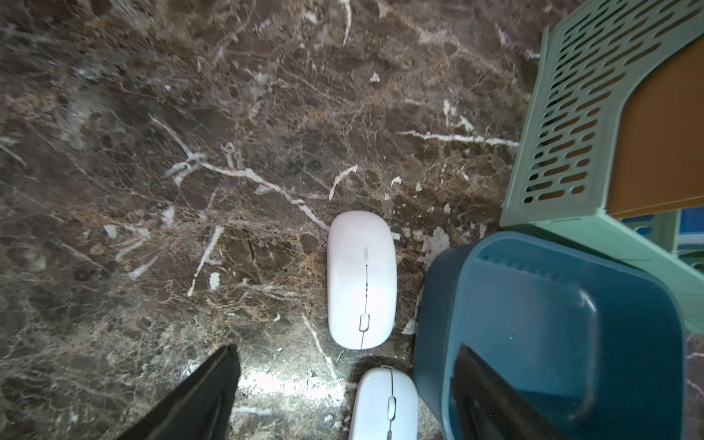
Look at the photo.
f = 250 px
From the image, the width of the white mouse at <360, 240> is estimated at 5.7 cm.
